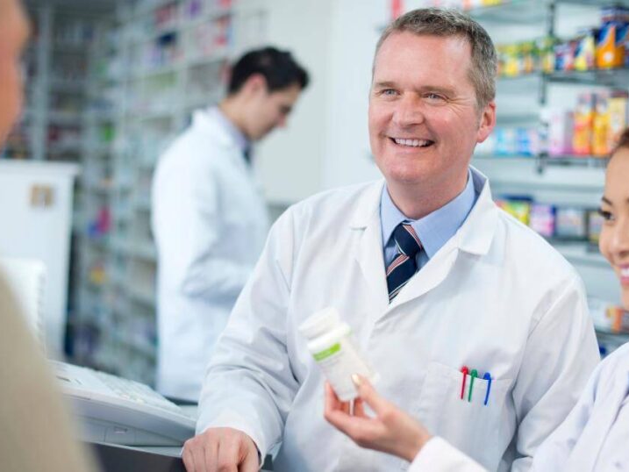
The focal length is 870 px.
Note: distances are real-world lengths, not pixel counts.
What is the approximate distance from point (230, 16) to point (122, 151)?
2.89 meters

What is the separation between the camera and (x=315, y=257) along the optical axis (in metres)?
1.89

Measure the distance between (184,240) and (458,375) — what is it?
6.45 feet

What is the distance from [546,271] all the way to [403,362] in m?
0.33

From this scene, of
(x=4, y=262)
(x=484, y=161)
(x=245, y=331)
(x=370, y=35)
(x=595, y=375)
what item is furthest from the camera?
(x=370, y=35)

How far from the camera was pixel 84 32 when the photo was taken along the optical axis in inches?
419

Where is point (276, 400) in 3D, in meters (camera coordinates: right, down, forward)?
(-0.08, 0.36, 1.88)

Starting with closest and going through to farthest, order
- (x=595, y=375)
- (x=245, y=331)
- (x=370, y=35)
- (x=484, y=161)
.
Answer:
(x=595, y=375), (x=245, y=331), (x=484, y=161), (x=370, y=35)

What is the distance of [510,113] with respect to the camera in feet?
12.8

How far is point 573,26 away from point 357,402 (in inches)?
106

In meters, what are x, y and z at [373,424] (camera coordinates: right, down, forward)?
(0.09, 0.28, 1.31)

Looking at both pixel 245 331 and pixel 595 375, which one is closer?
pixel 595 375

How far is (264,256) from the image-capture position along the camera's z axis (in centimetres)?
194

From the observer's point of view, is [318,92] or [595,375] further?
[318,92]

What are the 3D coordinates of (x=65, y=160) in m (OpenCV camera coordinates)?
(-3.14, -0.96, 10.81)

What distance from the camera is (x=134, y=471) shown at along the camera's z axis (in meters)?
1.50

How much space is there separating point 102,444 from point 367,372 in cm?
49

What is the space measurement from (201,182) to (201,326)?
62cm

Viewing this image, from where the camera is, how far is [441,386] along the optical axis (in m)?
1.69

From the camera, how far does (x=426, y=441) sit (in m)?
1.33

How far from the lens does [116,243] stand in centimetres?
843

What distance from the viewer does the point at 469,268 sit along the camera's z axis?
1768mm
